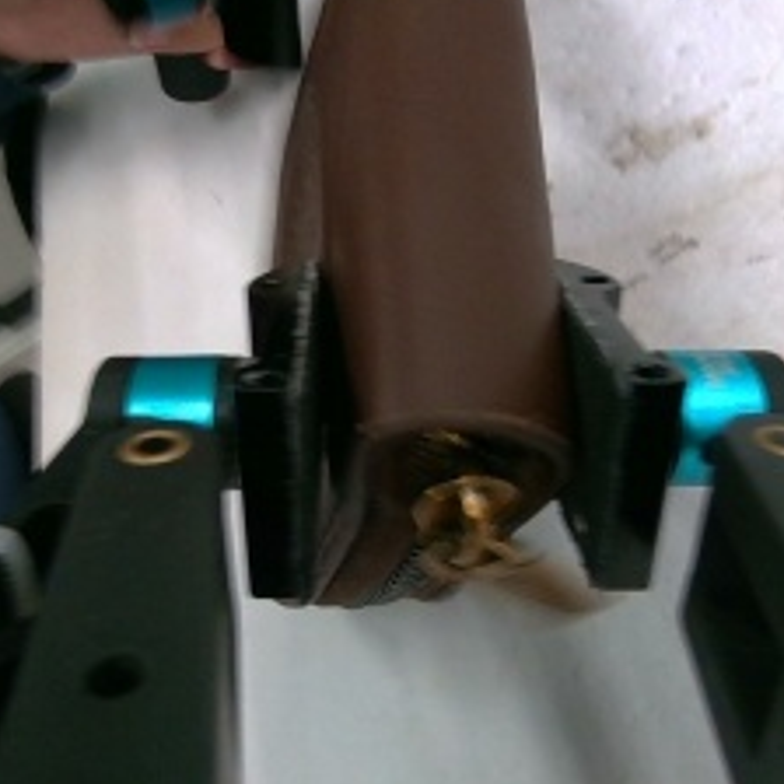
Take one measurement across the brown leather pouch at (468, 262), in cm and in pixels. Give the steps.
True size: about 3.1 cm
Endpoints: (325, 279), (551, 253)
Size in pixels = sqrt((551 - 325)^2 + (279 - 253)^2) = 227 px
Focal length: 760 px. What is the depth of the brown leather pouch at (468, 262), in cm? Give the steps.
Distance = focal length * true size / size in pixels = 760 * 3.1 / 227 = 10.4 cm
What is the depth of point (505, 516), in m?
0.097
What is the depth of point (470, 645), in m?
0.127
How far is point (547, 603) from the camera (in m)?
0.125
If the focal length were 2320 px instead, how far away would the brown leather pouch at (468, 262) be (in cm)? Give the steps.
Distance = focal length * true size / size in pixels = 2320 * 3.1 / 227 = 31.7 cm
